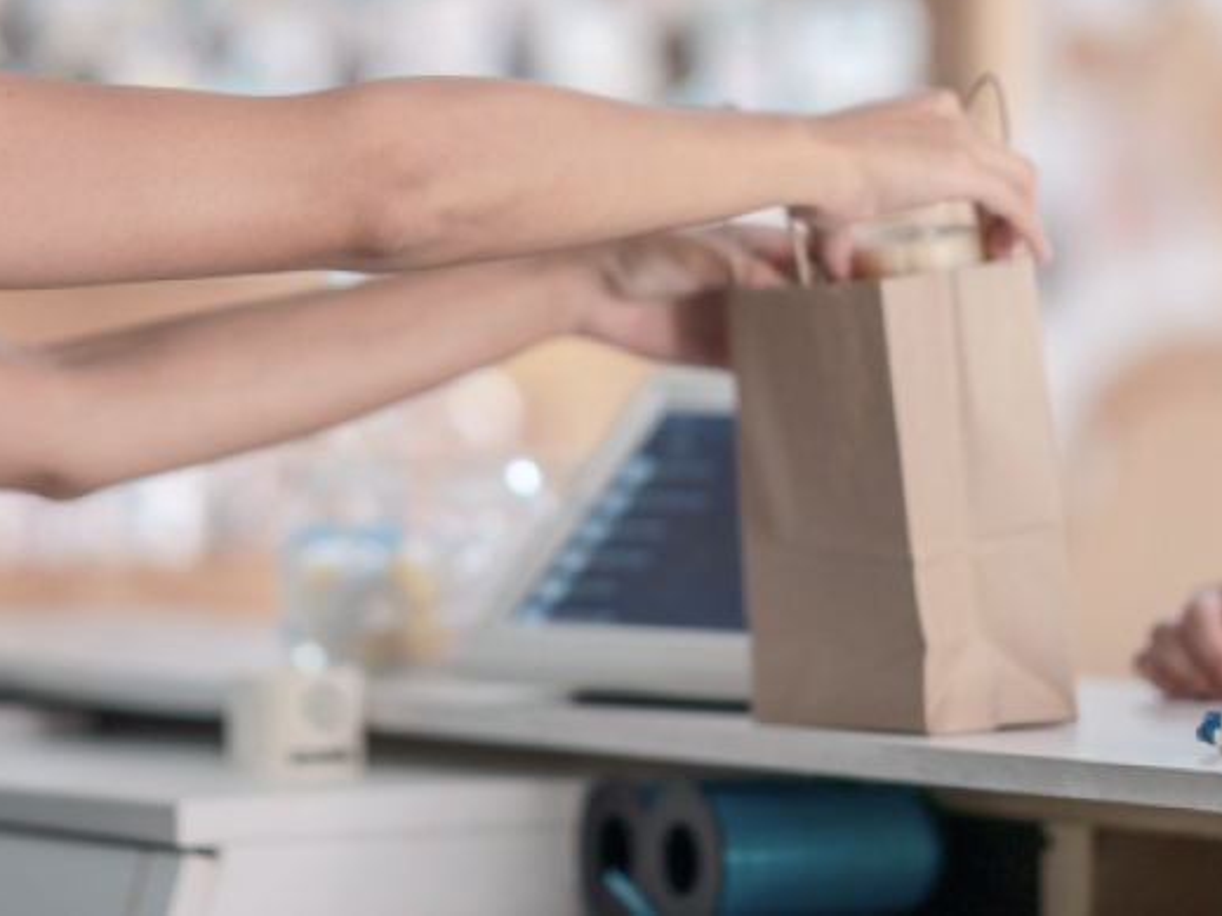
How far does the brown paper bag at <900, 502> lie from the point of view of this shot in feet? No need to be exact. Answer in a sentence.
It's roughly 7 feet from the lens.
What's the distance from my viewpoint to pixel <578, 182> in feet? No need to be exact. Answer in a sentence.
I'd say 6 feet.
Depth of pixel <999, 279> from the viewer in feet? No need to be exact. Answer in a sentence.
It's roughly 7 feet from the lens.
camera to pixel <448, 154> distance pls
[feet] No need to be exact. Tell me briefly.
About 6 feet.
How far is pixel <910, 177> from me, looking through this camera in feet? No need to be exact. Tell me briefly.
Approximately 7 feet.
